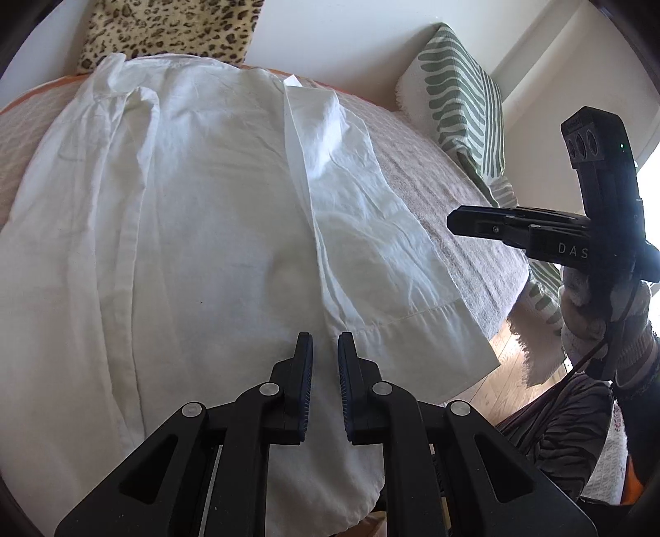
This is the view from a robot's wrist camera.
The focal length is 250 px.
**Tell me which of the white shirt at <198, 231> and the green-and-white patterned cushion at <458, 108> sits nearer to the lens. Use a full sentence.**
For the white shirt at <198, 231> versus the green-and-white patterned cushion at <458, 108>, closer to the camera is the white shirt.

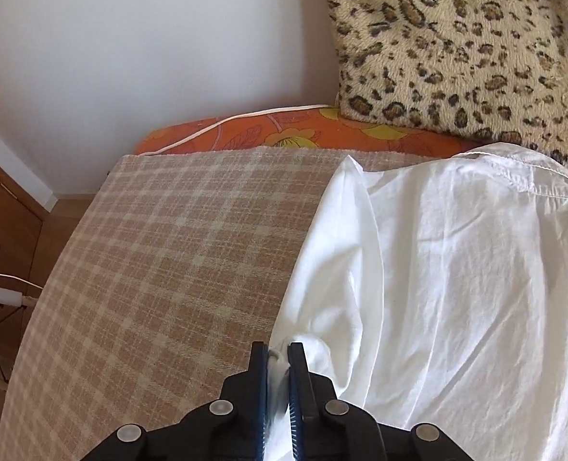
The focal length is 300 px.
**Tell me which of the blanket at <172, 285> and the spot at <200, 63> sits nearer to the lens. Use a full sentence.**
For the blanket at <172, 285> versus the spot at <200, 63>, closer to the camera is the blanket at <172, 285>.

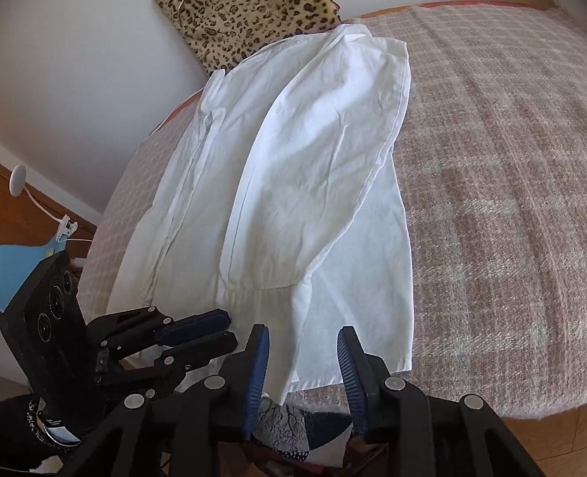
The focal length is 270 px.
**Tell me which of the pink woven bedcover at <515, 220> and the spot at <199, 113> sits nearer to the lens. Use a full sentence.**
For the pink woven bedcover at <515, 220> versus the spot at <199, 113>, closer to the camera is the pink woven bedcover at <515, 220>.

